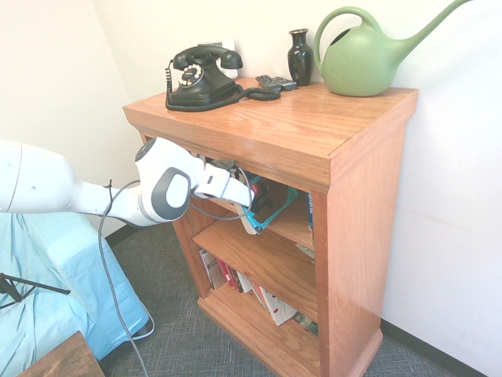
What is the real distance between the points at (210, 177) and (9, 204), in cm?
36.2
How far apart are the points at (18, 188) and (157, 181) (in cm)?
22.8
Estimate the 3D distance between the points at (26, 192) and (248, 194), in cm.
41.2
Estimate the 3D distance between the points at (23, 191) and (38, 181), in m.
0.024
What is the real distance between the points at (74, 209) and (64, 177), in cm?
11.7
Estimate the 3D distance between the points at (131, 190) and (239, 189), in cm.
24.2
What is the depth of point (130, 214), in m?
0.674
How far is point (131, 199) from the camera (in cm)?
66.4
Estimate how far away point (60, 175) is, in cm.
49.2
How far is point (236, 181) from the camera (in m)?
0.694
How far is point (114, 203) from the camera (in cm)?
66.3
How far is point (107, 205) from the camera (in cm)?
65.0
